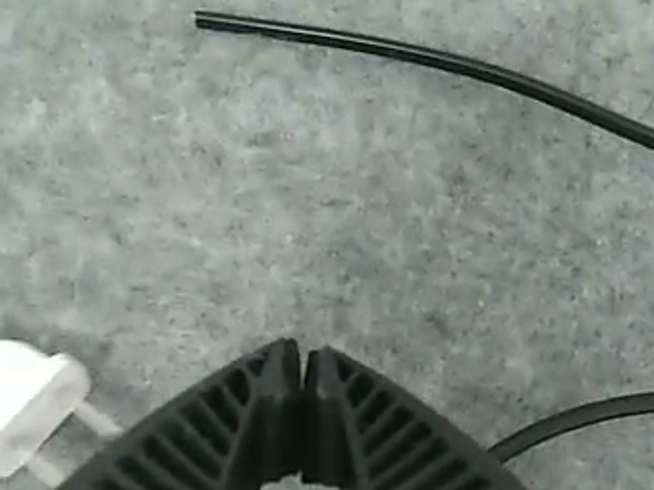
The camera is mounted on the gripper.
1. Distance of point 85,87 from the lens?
~0.200 m
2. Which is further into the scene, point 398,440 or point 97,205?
point 97,205
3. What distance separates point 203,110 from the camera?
~0.199 m
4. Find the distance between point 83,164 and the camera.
~0.195 m
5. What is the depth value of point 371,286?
~0.189 m
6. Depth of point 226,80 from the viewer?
~0.202 m
